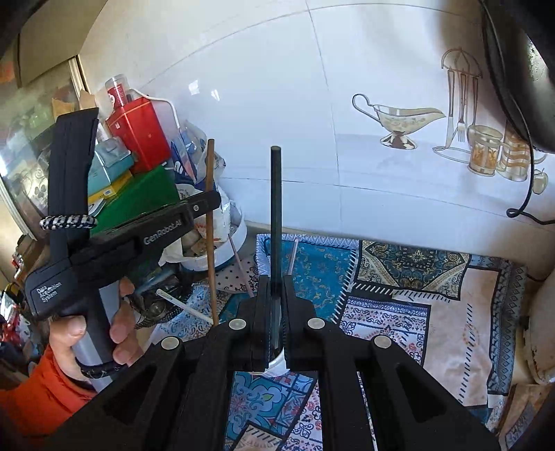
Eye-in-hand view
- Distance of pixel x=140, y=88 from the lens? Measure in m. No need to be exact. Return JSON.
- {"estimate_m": 0.39}
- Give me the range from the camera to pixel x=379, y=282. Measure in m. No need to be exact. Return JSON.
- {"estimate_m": 0.38}
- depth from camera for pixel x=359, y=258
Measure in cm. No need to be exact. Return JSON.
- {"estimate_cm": 43}
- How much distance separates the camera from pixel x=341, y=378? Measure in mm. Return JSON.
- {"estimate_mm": 51}
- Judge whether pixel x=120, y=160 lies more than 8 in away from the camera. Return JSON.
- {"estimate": true}
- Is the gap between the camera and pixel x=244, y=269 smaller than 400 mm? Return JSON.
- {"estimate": false}
